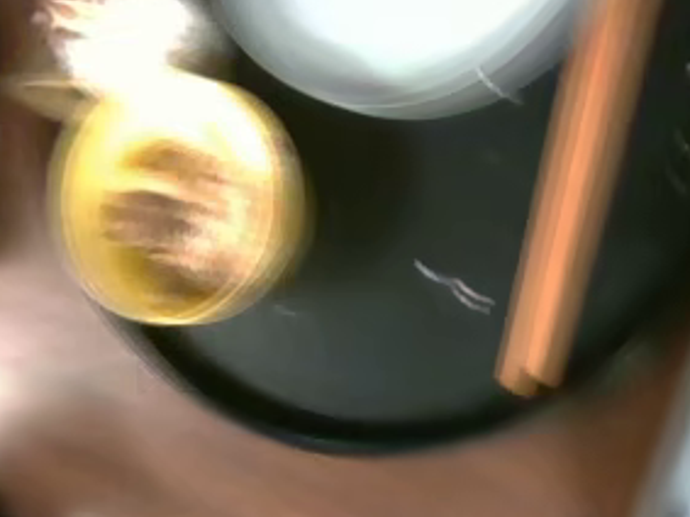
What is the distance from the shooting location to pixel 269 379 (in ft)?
1.358

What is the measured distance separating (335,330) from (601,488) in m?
0.146

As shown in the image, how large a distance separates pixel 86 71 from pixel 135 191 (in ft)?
0.223

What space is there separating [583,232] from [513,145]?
0.169ft

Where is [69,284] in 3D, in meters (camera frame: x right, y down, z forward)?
(-0.164, 0.015, 0.460)

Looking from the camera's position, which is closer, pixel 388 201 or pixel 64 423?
pixel 388 201

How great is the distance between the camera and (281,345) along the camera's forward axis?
41.2 cm

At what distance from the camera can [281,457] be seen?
0.413 metres

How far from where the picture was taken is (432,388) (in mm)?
385

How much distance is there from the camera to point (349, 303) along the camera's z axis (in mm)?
400

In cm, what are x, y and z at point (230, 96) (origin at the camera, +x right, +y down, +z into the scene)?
(-5.6, -7.7, 38.3)

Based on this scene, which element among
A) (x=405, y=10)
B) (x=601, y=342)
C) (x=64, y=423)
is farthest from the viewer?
(x=64, y=423)

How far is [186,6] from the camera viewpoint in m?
0.410

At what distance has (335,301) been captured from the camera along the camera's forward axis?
1.322ft

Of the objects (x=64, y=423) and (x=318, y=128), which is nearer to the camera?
(x=318, y=128)

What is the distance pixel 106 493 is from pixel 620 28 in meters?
0.363

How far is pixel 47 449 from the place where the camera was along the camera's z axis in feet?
1.519

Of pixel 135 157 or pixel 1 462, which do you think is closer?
pixel 135 157

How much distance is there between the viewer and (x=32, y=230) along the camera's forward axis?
46.9 cm

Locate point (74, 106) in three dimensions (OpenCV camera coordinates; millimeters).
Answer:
(-149, -83, 431)

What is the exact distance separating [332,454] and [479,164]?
16.2 centimetres

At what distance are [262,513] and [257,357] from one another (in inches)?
3.35

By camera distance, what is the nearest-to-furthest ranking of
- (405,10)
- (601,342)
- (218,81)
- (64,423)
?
(601,342)
(405,10)
(218,81)
(64,423)
